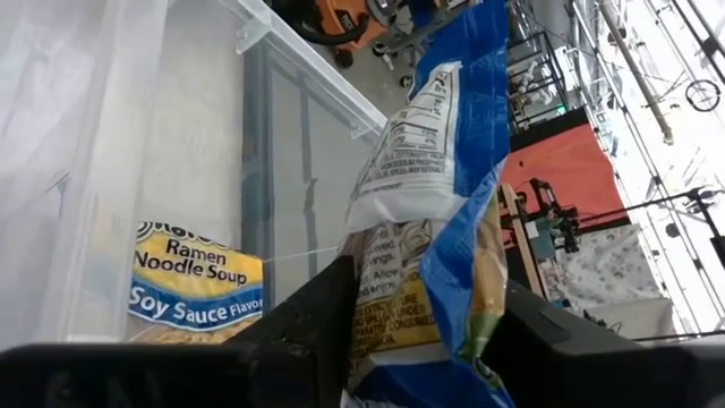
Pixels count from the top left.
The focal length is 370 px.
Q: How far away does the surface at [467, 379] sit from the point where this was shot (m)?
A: Depth: 0.066 m.
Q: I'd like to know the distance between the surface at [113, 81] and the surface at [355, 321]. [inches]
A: About 9.4 in apart.
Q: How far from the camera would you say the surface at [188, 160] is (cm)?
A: Roughly 26.1 cm from the viewpoint.
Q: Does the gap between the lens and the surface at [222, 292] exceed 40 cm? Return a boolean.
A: False
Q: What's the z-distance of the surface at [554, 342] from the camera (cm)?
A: Roughly 5.8 cm.
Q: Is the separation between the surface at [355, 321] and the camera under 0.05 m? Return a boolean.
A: False
